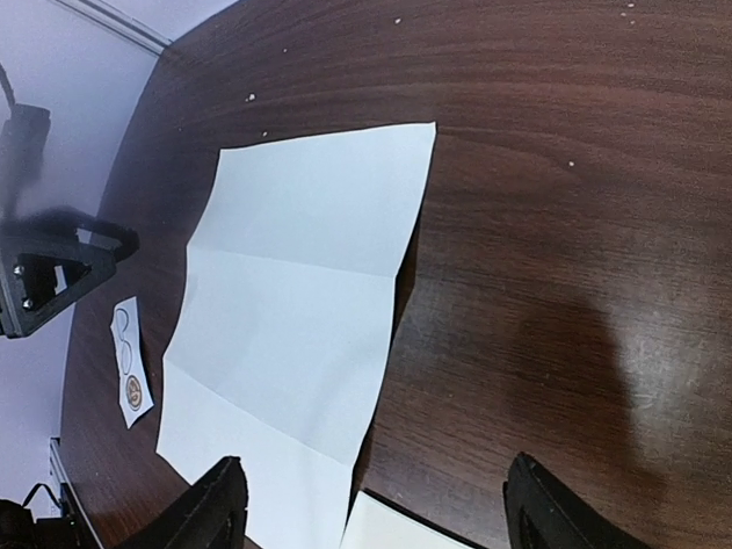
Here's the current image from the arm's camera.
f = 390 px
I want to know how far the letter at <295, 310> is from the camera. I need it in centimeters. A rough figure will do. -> 21
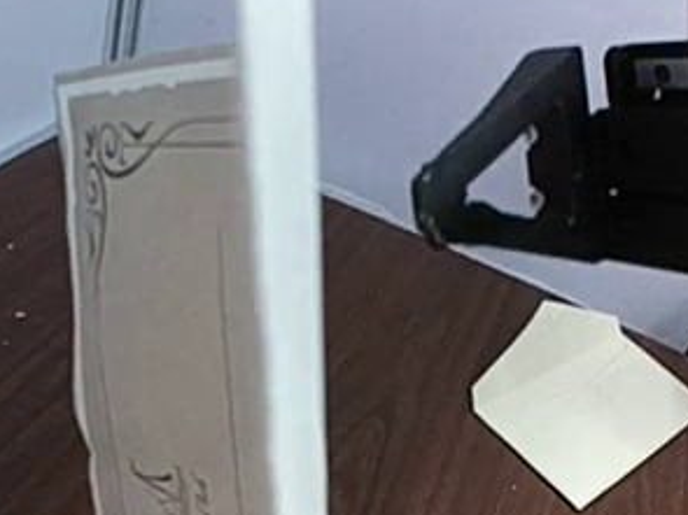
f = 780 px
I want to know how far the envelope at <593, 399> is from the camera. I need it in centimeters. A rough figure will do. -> 62
